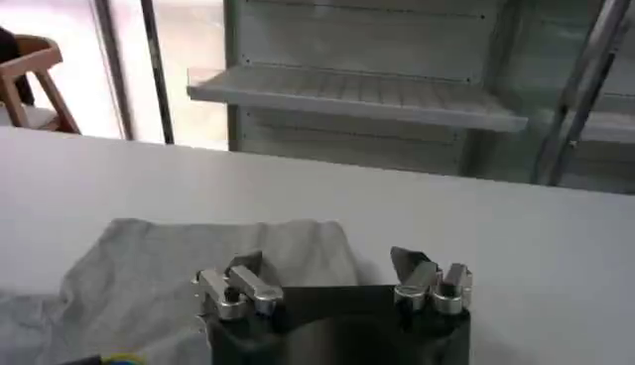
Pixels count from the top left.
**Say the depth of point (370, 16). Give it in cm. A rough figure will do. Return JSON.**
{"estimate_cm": 110}

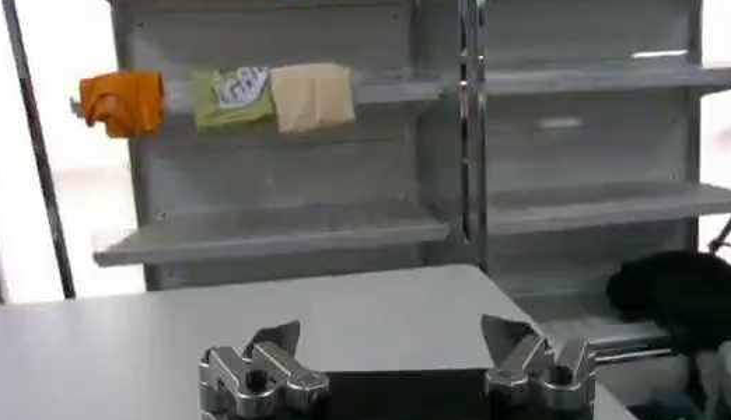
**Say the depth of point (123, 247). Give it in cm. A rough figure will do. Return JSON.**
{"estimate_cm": 123}

